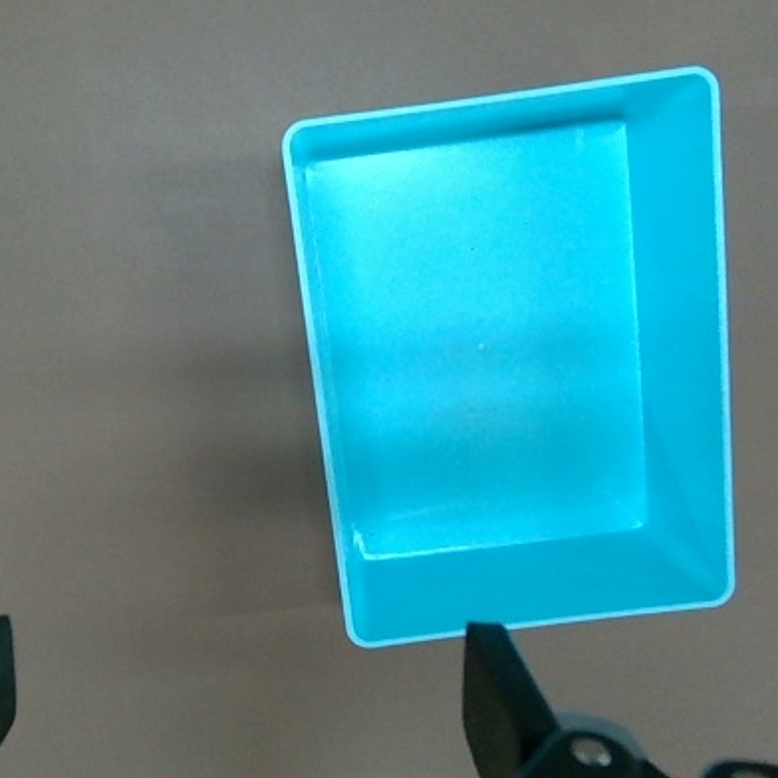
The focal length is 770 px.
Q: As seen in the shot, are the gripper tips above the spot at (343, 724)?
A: Yes
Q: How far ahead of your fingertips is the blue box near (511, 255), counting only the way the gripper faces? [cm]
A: 37.5 cm
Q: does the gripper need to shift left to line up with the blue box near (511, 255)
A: No
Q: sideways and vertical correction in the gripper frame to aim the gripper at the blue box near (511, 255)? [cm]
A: Right: 16.2 cm, up: 9.1 cm
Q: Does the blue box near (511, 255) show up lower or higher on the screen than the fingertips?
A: Higher
